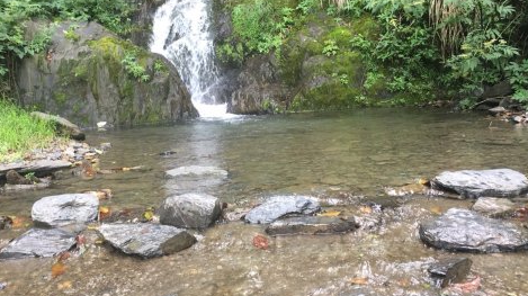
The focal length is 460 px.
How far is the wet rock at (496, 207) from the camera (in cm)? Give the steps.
Edges: (472, 205), (515, 209)
Physical size ≈ 25.9 cm
Apparent size = sqrt((515 - 472)^2 + (209 - 205)^2) = 43 px
Distance = focal length * physical size / apparent size = 460 * 25.9 / 43 = 277.1 cm
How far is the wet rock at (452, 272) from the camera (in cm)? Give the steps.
Edges: (429, 276), (472, 262)
Physical size ≈ 19.5 cm
Apparent size = sqrt((472 - 429)^2 + (276 - 262)^2) = 45 px
Distance = focal length * physical size / apparent size = 460 * 19.5 / 45 = 199.3 cm
